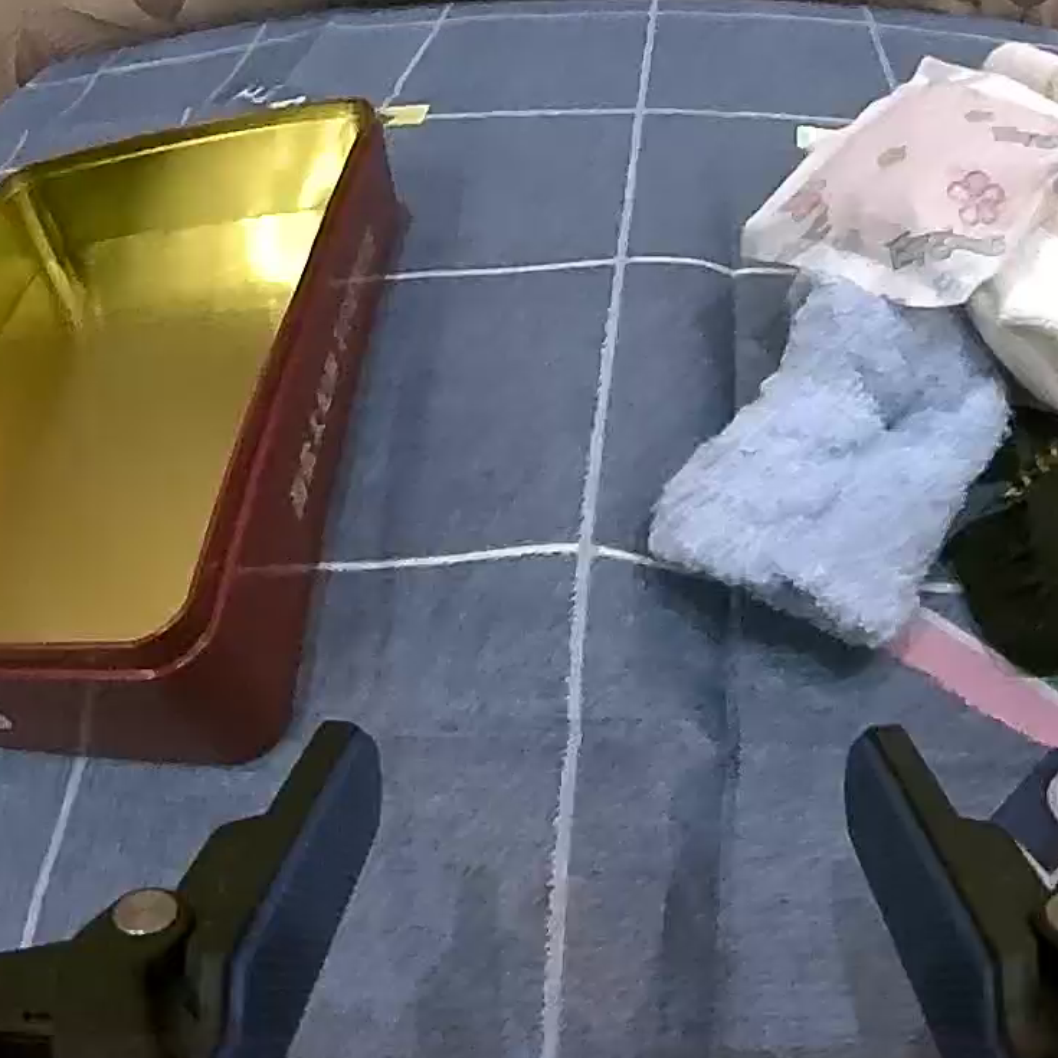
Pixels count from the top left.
Query: The gripper's maximum opening is 70 millimetres. Is the light blue towel at (821, 505) too wide to go between the fingers? Yes or no?
Result: no
Query: Considering the location of the light blue towel at (821, 505), what displacement along the camera's left/right, up/down and forward/back would the white printed wrapper packet at (916, 200) need to reach it? [mm] A rough figure will do.
Result: left: 29, down: 73 and back: 10
